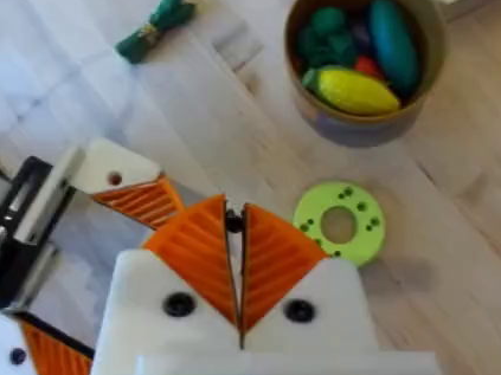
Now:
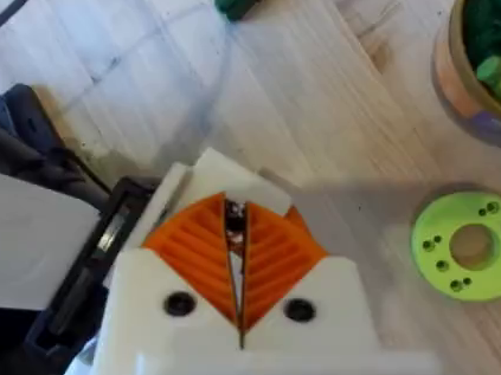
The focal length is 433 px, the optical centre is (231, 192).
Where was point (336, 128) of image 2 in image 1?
[224, 142]
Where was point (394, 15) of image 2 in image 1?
[260, 53]
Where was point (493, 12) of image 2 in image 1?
[317, 42]
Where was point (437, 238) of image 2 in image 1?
[310, 221]
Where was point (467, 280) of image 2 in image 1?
[336, 253]
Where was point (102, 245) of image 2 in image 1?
[13, 207]
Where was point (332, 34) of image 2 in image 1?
[214, 70]
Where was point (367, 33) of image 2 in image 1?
[240, 68]
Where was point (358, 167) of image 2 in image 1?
[244, 172]
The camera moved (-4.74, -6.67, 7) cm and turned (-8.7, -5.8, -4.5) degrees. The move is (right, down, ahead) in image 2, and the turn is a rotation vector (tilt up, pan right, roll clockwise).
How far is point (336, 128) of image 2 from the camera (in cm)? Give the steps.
In image 1: (224, 142)
Lens distortion: small
Without the rotation = (224, 142) rotated by (8.7, 5.8, 4.5) degrees = (275, 75)
Shift in x = 275 - 336 = -61 px
Pixels from centre = 275 - 231 = 44 px
Depth = (focal length * move right - pixels from centre * move ahead) / shift = (433 * (-4.74) - 44 * 7) / (-61) = (-2052.42 - 308) / (-61) = -2360.42 / (-61) = 38.7 cm
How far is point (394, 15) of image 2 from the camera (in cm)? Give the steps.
In image 1: (260, 53)
Lens distortion: small
Without the rotation = (260, 53) rotated by (8.7, 5.8, 4.5) degrees = (322, -22)
Shift in x = 322 - 394 = -72 px
Pixels from centre = 322 - 231 = 91 px
Depth = (focal length * move right - pixels from centre * move ahead) / shift = (433 * (-4.74) - 91 * 7) / (-72) = (-2052.42 - 637) / (-72) = -2689.42 / (-72) = 37.4 cm
